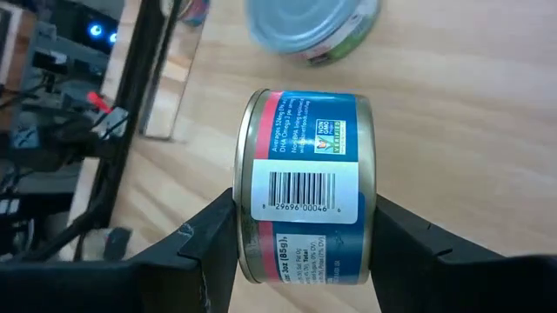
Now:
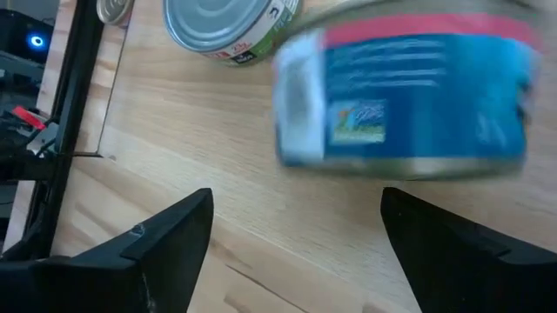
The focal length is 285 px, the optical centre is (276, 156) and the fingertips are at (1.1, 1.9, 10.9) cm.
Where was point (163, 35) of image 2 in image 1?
[239, 34]
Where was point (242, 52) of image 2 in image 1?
[320, 54]
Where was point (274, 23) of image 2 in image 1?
[353, 29]
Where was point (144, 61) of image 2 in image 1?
[220, 57]
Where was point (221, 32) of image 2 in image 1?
[303, 35]
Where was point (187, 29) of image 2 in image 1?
[268, 30]
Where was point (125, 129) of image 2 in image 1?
[196, 118]
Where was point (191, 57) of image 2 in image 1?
[266, 56]
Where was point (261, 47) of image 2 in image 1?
[338, 50]
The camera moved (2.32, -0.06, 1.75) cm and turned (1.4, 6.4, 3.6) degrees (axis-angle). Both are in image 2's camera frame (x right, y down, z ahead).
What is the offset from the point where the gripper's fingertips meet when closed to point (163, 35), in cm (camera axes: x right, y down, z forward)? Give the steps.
Same point in image 1: (239, 34)
Lens distortion: small
With the camera's turn undone = (239, 34) rotated by (-1.4, -6.4, -3.6) degrees = (199, 43)
Shift in x = 199 - 163 = 36 px
Pixels from centre = 199 - 276 = -77 px
Depth = (focal length * move right - pixels from centre * move ahead) / shift = (285 * 2.32 - (-77) * 1.75) / 36 = (661.2 - (-134.75)) / 36 = 795.95 / 36 = 22.1 cm
Right of the camera: about -8.9 cm
Down from the camera: about -9.5 cm
From the fingertips = (right, down, depth) - fingertips = (-8.9, -9.5, 22.1) - (1.1, 1.9, 10.9) = (-10.0, -11.4, 11.2) cm
If I closed now, would that point be between the fingertips? no
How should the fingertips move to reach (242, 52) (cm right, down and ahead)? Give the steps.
Same point in image 1: (320, 54)
Lens distortion: small
With the camera's turn undone = (320, 54) rotated by (-1.4, -6.4, -3.6) degrees = (281, 61)
Shift in x = 281 - 242 = 39 px
Pixels from centre = 281 - 276 = 5 px
Depth = (focal length * move right - pixels from centre * move ahead) / shift = (285 * 2.32 - 5 * 1.75) / 39 = (661.2 - 8.75) / 39 = 652.45 / 39 = 16.7 cm
Right of the camera = (x - centre x) * depth / focal length = (242 - 276) * 16.7 / 285 = -2.0 cm
Down from the camera = (y - centre y) * depth / focal length = (52 - 156) * 16.7 / 285 = -6.1 cm
From the fingertips = (right, down, depth) - fingertips = (-2.0, -6.1, 16.7) - (1.1, 1.9, 10.9) = (-3.1, -8.0, 5.8) cm
If I closed now, would that point be between the fingertips? no
